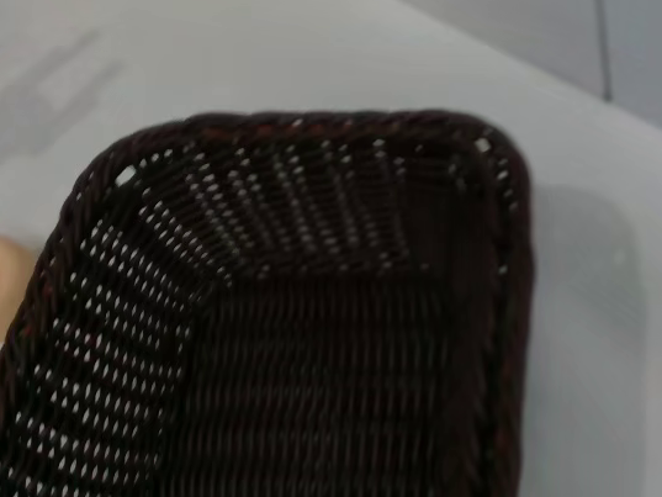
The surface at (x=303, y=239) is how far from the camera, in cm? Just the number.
38.7
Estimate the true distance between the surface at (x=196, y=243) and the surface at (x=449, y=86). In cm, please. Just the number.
16.4
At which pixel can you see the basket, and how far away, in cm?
(x=307, y=361), 37.4 cm
